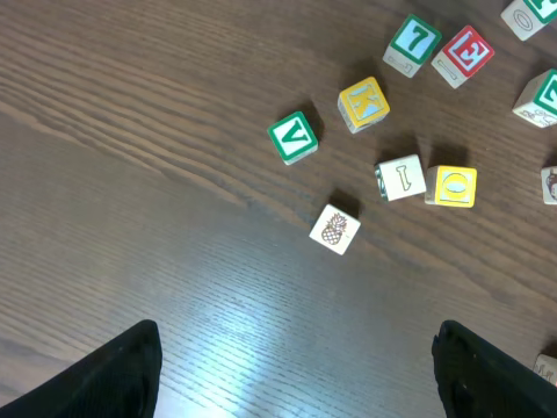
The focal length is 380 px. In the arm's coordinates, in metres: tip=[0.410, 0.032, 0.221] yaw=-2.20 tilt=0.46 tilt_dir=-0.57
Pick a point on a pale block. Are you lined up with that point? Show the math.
Pale block: pixel (400, 178)
Spot straight below the gripper: (301, 250)
Error right in the image ≈ 0.076 m
Error up in the image ≈ 0.059 m
Image right, in the arm's axes = (cos(yaw), sin(yaw)) = (cos(-2.20), sin(-2.20)) = (-0.589, -0.808)
Image up, in the arm's axes = (-sin(yaw), cos(yaw)) = (0.808, -0.589)
Move = error right * image right + error up * image up = 0.076 * (-0.589, -0.808) + 0.059 * (0.808, -0.589) = (0.003, -0.096) m
Goal = tip + move = (0.410, 0.032) + (0.003, -0.096) = (0.413, -0.064) m
Distance to move = sqrt(0.003^2 + (-0.096)^2) = 0.096 m
Lined up (within 0.02 m)? 0.096 >= 0.02, so no
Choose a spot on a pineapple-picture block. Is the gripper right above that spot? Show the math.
Pineapple-picture block: pixel (335, 226)
Spot straight below the gripper: (301, 250)
Error right in the image ≈ 0.027 m
Error up in the image ≈ 0.021 m
Image right, in the arm's axes = (cos(yaw), sin(yaw)) = (cos(-2.20), sin(-2.20)) = (-0.589, -0.808)
Image up, in the arm's axes = (-sin(yaw), cos(yaw)) = (0.808, -0.589)
Move = error right * image right + error up * image up = 0.027 * (-0.589, -0.808) + 0.021 * (0.808, -0.589) = (0.001, -0.034) m
Goal = tip + move = (0.410, 0.032) + (0.001, -0.034) = (0.411, -0.002) m
Distance to move = sqrt(0.001^2 + (-0.034)^2) = 0.034 m
Lined up (within 0.02 m)? 0.034 >= 0.02, so no
